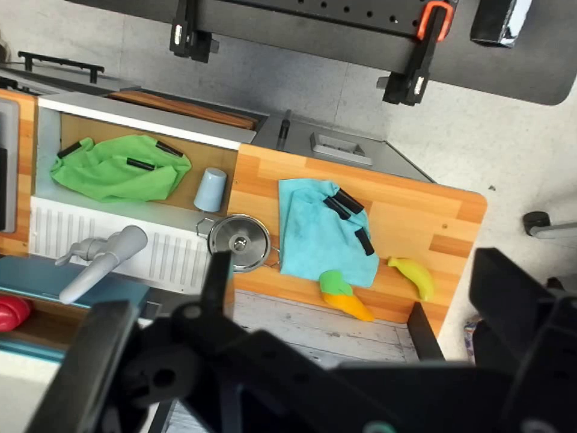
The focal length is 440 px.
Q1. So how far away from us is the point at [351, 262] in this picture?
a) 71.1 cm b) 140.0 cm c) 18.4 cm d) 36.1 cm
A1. a)

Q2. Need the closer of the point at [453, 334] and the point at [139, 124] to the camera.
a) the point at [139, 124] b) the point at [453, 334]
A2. a)

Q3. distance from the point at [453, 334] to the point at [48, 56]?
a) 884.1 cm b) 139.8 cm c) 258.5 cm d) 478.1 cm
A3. b)

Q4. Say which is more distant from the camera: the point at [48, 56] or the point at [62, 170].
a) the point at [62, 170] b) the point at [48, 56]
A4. b)

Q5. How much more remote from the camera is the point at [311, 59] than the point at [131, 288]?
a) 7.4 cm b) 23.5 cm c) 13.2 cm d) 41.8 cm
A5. d)

